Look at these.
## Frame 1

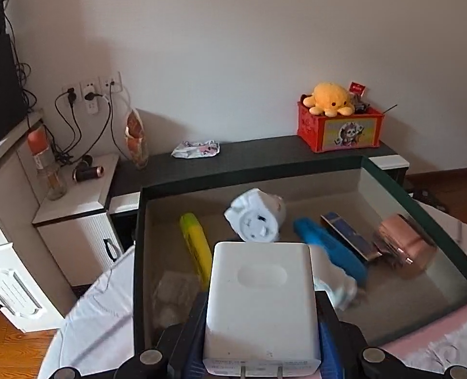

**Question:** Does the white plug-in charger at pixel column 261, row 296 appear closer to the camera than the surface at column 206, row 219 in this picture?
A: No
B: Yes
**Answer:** B: Yes

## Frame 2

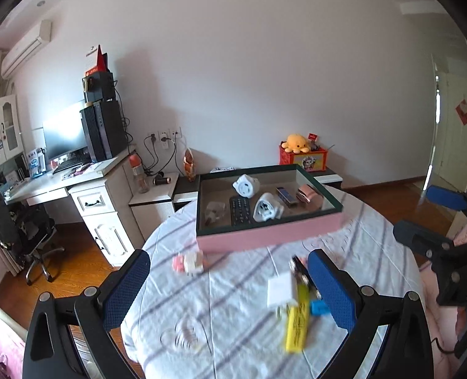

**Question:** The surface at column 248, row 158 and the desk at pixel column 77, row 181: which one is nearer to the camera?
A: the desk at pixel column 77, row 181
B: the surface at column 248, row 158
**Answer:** A: the desk at pixel column 77, row 181

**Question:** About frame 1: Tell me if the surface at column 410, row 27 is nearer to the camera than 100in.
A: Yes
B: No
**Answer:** A: Yes

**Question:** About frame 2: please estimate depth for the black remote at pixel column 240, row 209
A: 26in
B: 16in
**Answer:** B: 16in

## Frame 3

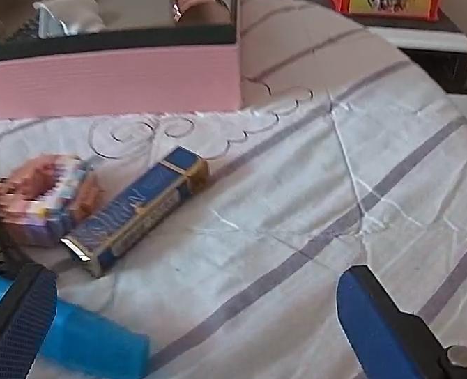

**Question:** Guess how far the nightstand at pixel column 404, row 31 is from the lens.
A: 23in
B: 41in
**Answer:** B: 41in

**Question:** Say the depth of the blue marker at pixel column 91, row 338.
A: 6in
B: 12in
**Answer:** A: 6in

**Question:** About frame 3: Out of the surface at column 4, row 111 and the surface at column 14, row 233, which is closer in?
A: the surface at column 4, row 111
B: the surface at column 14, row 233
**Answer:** B: the surface at column 14, row 233

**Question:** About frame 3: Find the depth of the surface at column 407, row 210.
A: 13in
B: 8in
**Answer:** B: 8in

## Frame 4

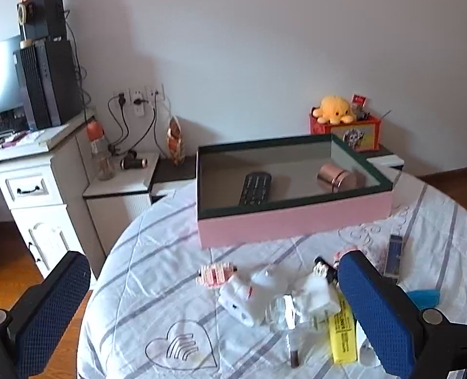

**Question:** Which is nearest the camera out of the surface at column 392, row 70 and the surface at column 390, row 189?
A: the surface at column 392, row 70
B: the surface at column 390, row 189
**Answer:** B: the surface at column 390, row 189

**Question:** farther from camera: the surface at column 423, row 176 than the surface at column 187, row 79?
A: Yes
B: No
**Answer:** A: Yes

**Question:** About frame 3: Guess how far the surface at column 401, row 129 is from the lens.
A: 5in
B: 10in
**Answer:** B: 10in

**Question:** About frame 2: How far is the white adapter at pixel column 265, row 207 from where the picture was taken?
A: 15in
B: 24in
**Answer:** A: 15in

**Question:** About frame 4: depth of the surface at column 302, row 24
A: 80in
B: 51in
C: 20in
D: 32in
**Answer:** B: 51in

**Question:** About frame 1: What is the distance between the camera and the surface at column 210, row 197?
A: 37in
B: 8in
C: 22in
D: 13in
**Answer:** D: 13in

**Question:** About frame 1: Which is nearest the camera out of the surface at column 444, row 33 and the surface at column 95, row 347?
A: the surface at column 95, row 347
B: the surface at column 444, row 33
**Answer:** A: the surface at column 95, row 347

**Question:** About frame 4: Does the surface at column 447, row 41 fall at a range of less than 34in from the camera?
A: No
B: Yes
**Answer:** A: No

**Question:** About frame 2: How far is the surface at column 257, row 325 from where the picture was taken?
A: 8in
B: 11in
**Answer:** A: 8in

